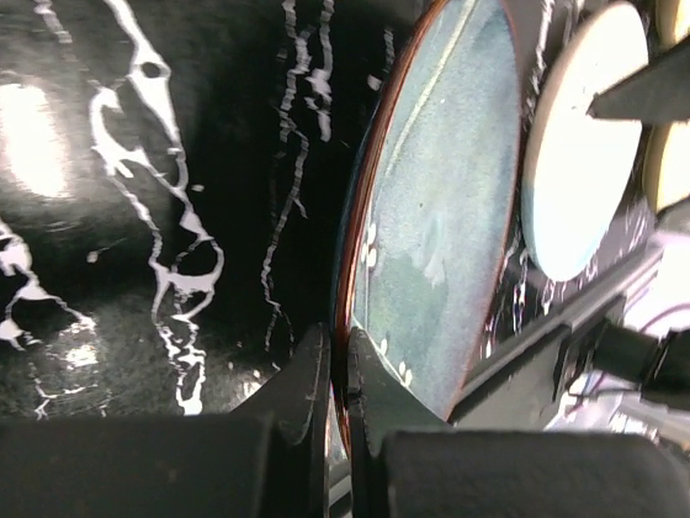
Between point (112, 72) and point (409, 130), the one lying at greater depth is point (409, 130).
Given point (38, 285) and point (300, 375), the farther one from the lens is point (38, 285).
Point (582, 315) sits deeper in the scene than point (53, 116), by 396 millimeters.
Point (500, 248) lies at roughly 288 millimeters from the camera.
